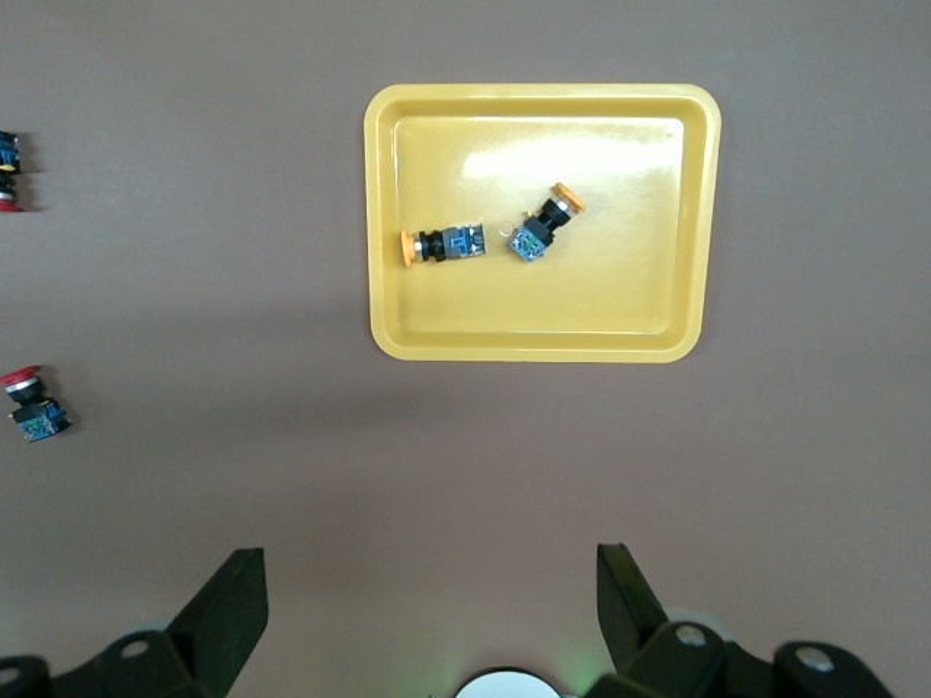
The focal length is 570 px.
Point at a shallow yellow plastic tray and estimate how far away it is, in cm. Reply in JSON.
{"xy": [457, 153], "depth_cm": 55.8}
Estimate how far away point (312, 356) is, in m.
0.612
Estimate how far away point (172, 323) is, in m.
0.610
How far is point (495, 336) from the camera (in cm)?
59.3
